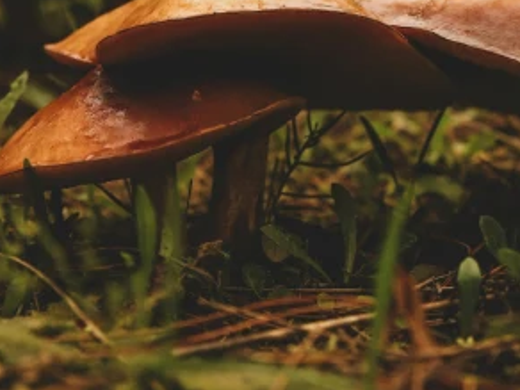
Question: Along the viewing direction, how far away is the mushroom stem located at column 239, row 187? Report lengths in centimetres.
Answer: 38.1 cm

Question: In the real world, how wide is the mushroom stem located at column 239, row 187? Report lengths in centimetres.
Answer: 1.1 cm

